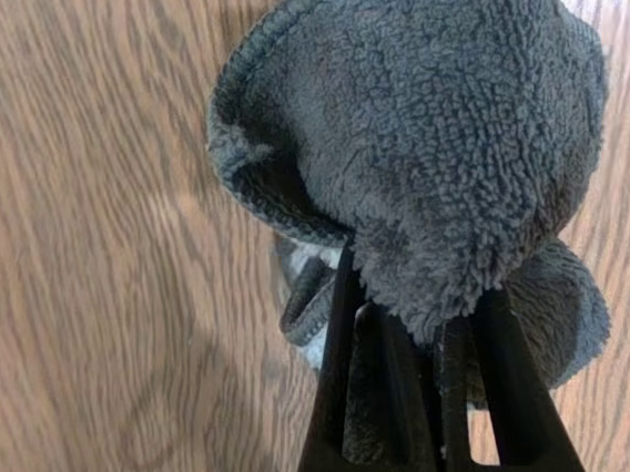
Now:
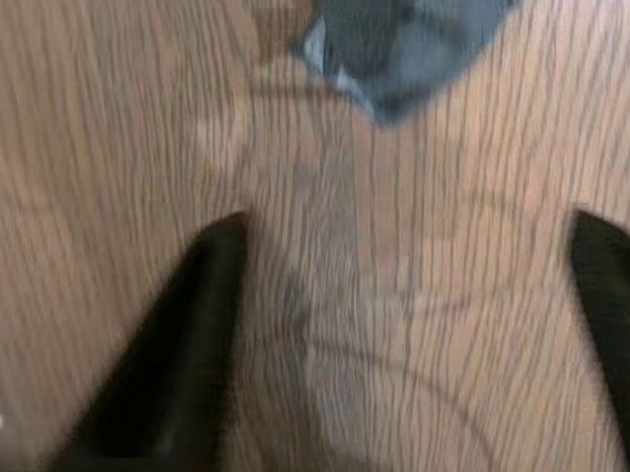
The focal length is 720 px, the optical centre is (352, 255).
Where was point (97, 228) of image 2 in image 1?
[50, 422]
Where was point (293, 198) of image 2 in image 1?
[262, 387]
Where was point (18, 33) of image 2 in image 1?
out of view
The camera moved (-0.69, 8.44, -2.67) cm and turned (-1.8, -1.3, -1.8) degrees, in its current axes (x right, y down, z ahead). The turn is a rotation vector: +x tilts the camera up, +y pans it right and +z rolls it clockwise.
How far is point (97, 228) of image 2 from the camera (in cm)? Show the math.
Same point in image 1: (50, 422)
Lens distortion: small
Without the rotation = (50, 422) rotated by (1.8, 1.3, 1.8) degrees = (66, 388)
Disparity in y = 388 − 228 = 160 px
Pixels from centre = 388 − 255 = 133 px
Depth = (focal length × move down − pixels from centre × move ahead) / disparity = (720 × 8.44 − 133 × (-2.67)) / 160 = (6076.8 − (-355.11)) / 160 = 6431.91 / 160 = 40.2 cm
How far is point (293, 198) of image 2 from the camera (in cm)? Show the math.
Same point in image 1: (262, 387)
Lens distortion: small
Without the rotation = (262, 387) rotated by (1.8, 1.3, 1.8) degrees = (275, 361)
Disparity in y = 361 − 198 = 163 px
Pixels from centre = 361 − 255 = 106 px
Depth = (focal length × move down − pixels from centre × move ahead) / disparity = (720 × 8.44 − 106 × (-2.67)) / 163 = (6076.8 − (-283.02)) / 163 = 6359.82 / 163 = 39.0 cm
